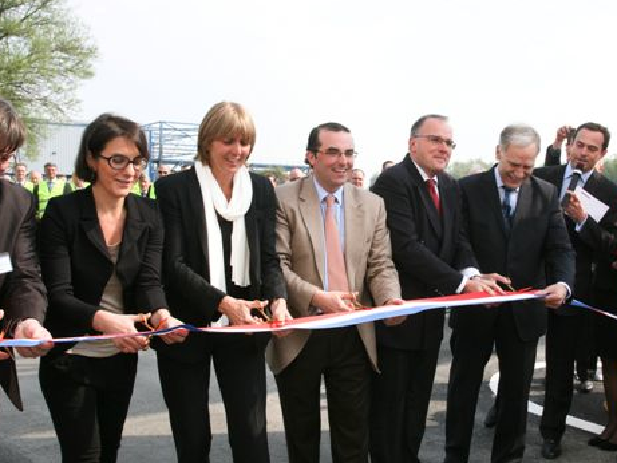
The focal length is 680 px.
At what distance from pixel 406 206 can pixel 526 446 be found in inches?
88.9

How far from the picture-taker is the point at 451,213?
4.19m

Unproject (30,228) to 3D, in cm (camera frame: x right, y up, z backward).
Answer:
(-119, 1, -302)

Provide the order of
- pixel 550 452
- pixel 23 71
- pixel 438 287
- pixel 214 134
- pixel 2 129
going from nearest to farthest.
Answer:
pixel 2 129 → pixel 214 134 → pixel 438 287 → pixel 550 452 → pixel 23 71

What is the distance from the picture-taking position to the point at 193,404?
3.26 meters

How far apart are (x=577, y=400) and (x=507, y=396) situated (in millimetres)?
2302

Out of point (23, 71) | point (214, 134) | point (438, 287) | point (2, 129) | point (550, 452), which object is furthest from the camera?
point (23, 71)

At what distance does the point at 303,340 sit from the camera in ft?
11.7

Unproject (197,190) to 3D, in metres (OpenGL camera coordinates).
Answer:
(-0.53, 0.20, -3.33)

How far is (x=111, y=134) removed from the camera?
314cm

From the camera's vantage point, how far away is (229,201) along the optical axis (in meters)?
3.33

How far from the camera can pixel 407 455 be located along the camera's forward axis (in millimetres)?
4130

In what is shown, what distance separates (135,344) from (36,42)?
110 feet

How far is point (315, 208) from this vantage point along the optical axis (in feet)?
12.2

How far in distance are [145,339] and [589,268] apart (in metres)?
3.55

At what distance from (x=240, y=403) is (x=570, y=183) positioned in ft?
10.9

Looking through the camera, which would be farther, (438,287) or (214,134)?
(438,287)

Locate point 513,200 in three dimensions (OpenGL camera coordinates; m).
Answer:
(1.31, 0.20, -4.31)

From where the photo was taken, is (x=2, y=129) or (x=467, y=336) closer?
(x=2, y=129)

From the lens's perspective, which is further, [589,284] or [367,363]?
[589,284]

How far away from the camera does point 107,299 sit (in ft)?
10.5

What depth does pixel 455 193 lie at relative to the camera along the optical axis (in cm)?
426

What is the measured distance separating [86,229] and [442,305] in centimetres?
183
